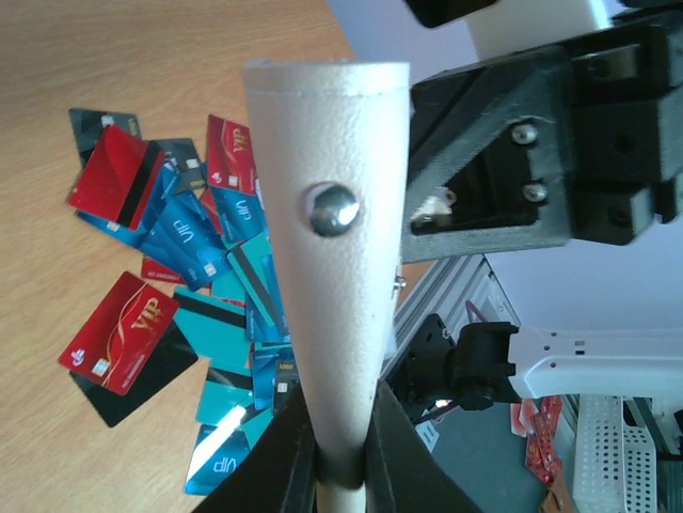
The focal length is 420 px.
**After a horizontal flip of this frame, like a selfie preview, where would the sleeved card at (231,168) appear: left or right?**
right

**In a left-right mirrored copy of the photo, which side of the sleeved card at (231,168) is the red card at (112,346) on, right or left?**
right

